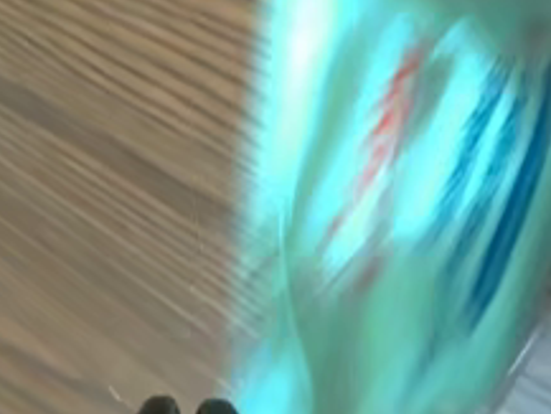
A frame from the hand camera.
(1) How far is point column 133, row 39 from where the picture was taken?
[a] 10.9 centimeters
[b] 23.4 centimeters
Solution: [b]
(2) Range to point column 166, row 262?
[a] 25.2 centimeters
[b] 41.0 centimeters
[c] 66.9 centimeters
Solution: [a]
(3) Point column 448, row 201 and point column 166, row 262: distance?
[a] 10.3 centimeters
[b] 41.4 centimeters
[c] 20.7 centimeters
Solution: [a]
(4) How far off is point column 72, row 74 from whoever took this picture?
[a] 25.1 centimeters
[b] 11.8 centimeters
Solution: [a]
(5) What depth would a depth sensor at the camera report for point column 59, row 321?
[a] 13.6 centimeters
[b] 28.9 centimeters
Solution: [b]
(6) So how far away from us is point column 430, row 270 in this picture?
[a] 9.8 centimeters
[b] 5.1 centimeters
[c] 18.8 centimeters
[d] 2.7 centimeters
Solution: [c]
